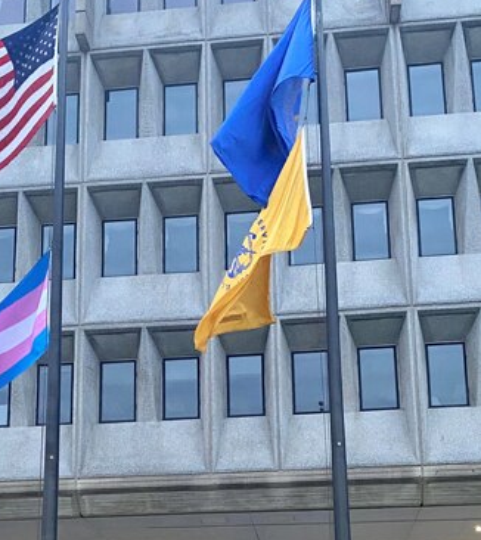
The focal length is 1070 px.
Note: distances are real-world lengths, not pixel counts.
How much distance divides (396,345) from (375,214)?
128 inches

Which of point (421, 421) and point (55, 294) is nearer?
point (55, 294)

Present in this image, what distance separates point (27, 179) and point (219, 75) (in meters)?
5.31

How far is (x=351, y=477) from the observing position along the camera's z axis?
22.0 m

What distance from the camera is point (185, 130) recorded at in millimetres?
26731

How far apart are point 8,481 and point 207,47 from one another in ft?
37.3

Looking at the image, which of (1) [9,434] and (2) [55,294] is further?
(1) [9,434]

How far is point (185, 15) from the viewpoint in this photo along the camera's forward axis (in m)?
27.1

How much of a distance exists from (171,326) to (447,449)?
666 centimetres

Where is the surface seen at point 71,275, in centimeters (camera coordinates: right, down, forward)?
(-390, 12, 2472)

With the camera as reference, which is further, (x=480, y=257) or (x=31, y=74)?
(x=480, y=257)

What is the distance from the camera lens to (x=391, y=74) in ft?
83.8

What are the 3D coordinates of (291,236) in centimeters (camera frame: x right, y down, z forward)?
(65, -42, 1390)

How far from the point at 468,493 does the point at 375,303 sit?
4620 millimetres

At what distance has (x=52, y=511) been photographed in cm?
1486

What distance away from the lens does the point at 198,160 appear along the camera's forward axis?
25517mm

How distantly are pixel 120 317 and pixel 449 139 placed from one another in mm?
8571

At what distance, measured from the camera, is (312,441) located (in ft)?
75.1

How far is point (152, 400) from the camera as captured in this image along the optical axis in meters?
23.8

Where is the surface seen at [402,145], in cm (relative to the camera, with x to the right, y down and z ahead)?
(369, -283, 2493)

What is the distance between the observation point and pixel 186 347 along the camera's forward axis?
24713mm
